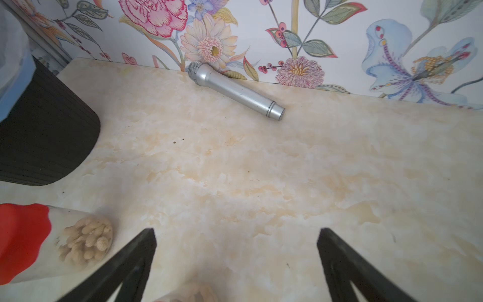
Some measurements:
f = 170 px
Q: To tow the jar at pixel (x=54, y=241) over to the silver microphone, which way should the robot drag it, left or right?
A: Right
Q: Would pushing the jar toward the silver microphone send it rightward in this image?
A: Yes
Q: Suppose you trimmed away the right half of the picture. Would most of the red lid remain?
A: Yes
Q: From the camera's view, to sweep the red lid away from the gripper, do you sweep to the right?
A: No
